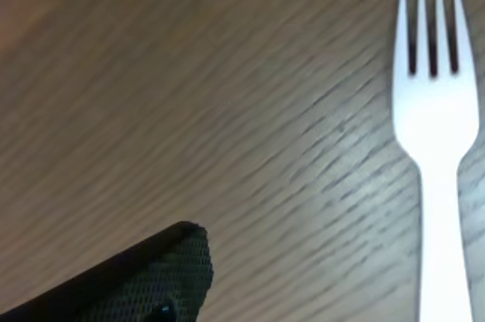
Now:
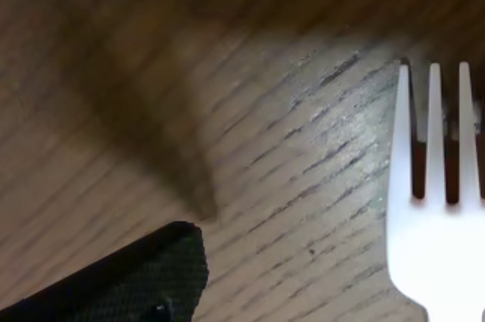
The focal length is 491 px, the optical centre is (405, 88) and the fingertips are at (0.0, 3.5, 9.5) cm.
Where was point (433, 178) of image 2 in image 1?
[421, 60]
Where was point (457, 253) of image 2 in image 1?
[437, 111]
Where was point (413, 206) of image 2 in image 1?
[409, 78]
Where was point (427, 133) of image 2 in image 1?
[417, 36]
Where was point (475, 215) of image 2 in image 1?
[447, 81]
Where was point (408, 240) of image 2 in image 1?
[407, 108]
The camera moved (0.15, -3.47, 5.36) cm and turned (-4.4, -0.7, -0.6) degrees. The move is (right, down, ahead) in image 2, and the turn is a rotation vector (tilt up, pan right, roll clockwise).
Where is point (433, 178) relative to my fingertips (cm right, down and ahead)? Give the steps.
Match in image 1: (421, 60)
Lens distortion: small
Without the rotation = (421, 60) rotated by (4.4, 0.7, 0.6) degrees = (428, 22)
Parallax in y = 22 − 178 = -156 px
Pixels from centre = 22 − 88 = -66 px
Depth = (focal length × move down − pixels from centre × move ahead) / parallax = (491 × (-3.47) − (-66) × 5.36) / (-156) = (-1703.77 − (-353.76)) / (-156) = -1350.01 / (-156) = 8.7 cm
Right of the camera = (x − centre x) × depth / focal length = (433 − 405) × 8.7 / 491 = 0.5 cm
Down from the camera = (y − centre y) × depth / focal length = (178 − 88) × 8.7 / 491 = 1.6 cm
From the fingertips = (right, down, depth) − fingertips = (0.5, 1.6, 8.7) − (0.0, 3.5, 9.5) = (0.5, -1.9, -0.8) cm
Would the fingertips close on that exact spot? no
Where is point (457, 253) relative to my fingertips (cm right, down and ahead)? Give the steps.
Match in image 1: (437, 111)
Lens distortion: small
Without the rotation = (437, 111) rotated by (4.4, 0.7, 0.6) degrees = (443, 74)
Parallax in y = 74 − 253 = -179 px
Pixels from centre = 74 − 88 = -14 px
Depth = (focal length × move down − pixels from centre × move ahead) / parallax = (491 × (-3.47) − (-14) × 5.36) / (-179) = (-1703.77 − (-75.04)) / (-179) = -1628.73 / (-179) = 9.1 cm
Right of the camera = (x − centre x) × depth / focal length = (457 − 405) × 9.1 / 491 = 1.0 cm
Down from the camera = (y − centre y) × depth / focal length = (253 − 88) × 9.1 / 491 = 3.1 cm
From the fingertips = (right, down, depth) − fingertips = (1.0, 3.1, 9.1) − (0.0, 3.5, 9.5) = (1.0, -0.4, -0.4) cm
Would the fingertips close on that exact spot? yes
